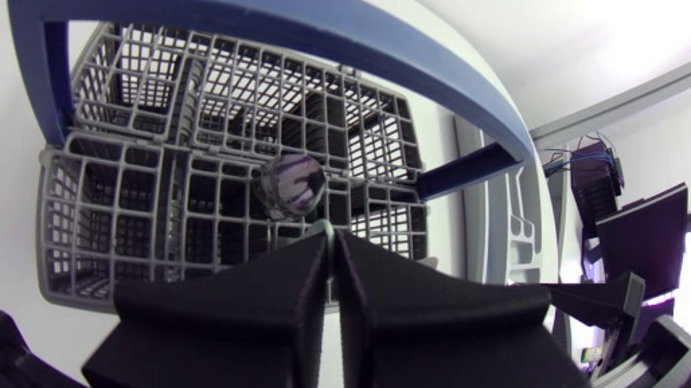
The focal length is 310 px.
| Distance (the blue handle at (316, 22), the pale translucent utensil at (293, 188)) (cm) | 7.8 |
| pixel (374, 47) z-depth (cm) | 5.8 |
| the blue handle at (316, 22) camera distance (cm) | 5.1 |
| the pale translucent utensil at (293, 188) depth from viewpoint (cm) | 12.0 |
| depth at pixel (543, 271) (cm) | 65.4 |
